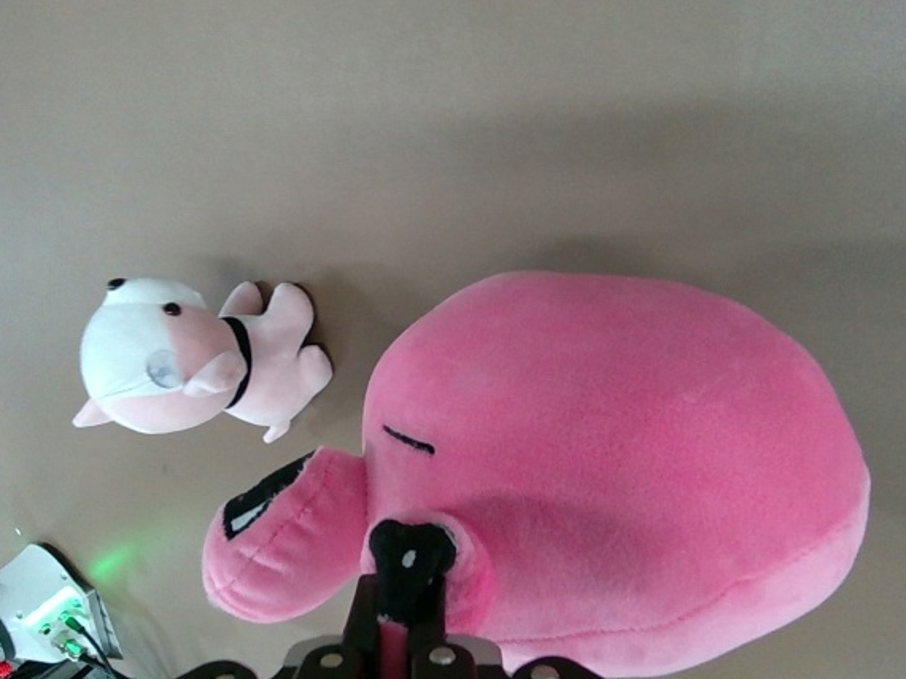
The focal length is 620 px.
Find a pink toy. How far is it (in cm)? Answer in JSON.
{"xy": [169, 364], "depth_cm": 40.4}
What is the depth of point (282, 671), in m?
0.121
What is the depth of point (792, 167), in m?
0.318
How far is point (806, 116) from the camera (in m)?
0.307
